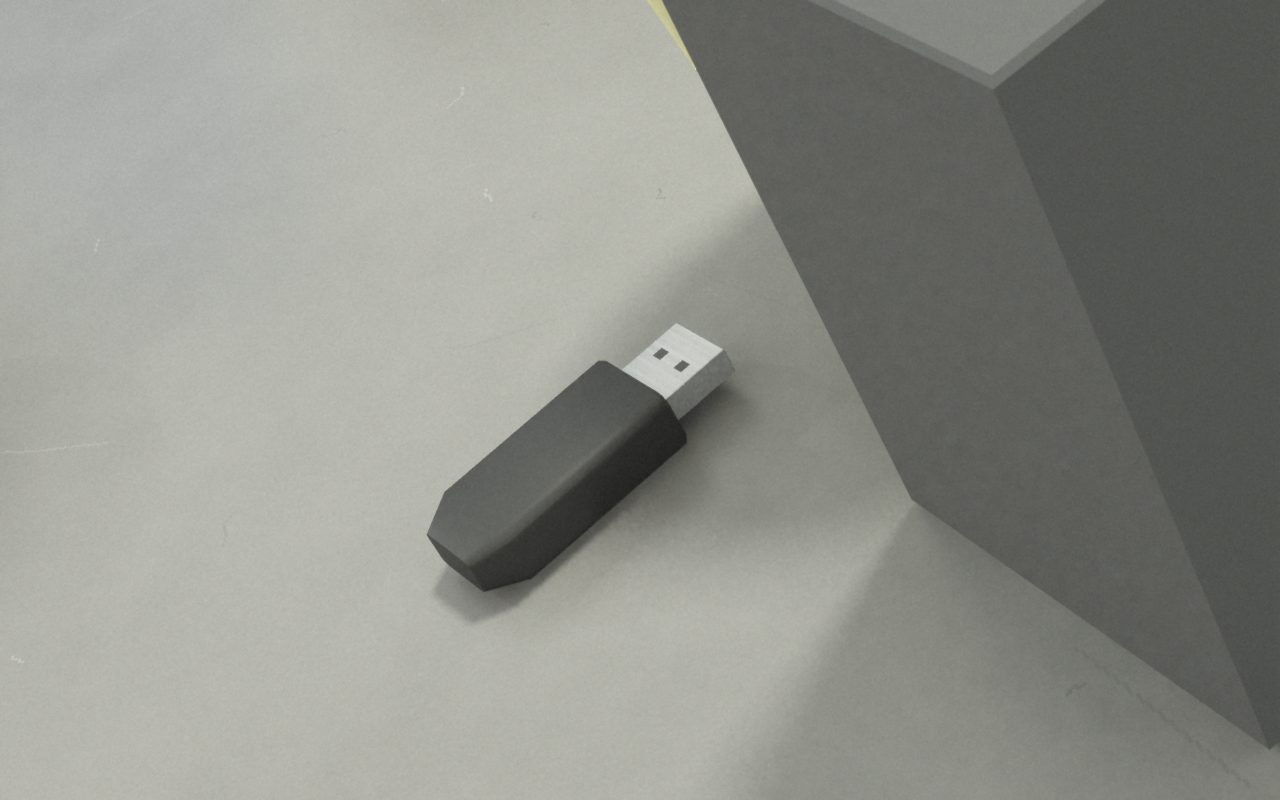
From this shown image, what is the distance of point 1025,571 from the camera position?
34.0 centimetres

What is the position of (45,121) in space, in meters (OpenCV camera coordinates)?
(-0.116, -0.055, 0.542)

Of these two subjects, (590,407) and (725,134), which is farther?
(725,134)

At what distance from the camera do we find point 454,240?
45.1 cm

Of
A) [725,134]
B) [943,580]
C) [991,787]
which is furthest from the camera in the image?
[725,134]

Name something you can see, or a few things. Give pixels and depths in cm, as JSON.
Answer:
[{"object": "USB stick", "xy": [574, 461], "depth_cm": 38.1}]

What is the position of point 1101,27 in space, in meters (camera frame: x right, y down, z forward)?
(0.042, -0.034, 0.254)

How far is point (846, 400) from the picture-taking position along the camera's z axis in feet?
1.254

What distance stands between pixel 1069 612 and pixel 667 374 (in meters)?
0.078

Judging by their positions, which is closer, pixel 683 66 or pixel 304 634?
pixel 304 634

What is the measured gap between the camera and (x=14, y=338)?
48.7 centimetres

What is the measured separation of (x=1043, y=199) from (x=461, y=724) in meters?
0.139

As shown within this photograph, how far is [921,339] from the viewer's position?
314mm

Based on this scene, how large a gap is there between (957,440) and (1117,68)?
8.0 centimetres

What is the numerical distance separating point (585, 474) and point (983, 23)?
137mm

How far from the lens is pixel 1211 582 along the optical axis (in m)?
0.292

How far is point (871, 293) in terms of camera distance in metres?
0.318

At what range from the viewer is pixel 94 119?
0.534m
